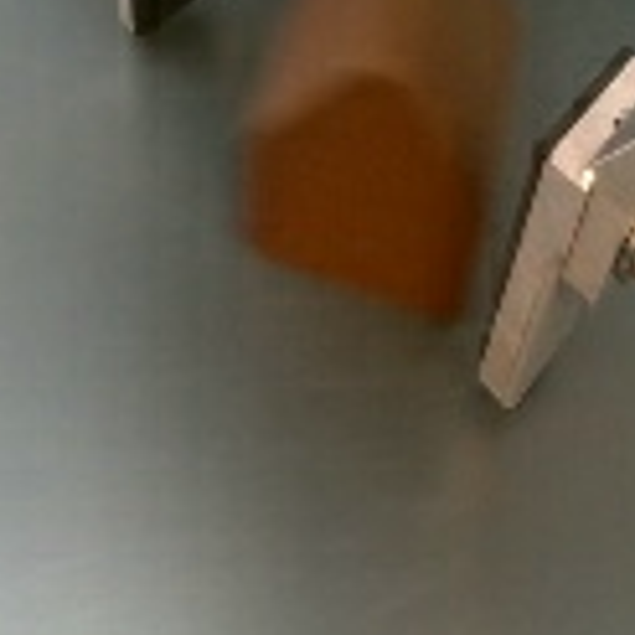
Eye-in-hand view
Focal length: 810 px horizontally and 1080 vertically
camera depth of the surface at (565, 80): 18 centimetres
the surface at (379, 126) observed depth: 12 centimetres
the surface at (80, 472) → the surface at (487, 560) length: 6 centimetres
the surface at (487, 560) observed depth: 12 centimetres
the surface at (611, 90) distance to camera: 11 centimetres
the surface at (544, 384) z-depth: 14 centimetres
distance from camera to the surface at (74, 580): 11 centimetres
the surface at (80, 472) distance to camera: 12 centimetres
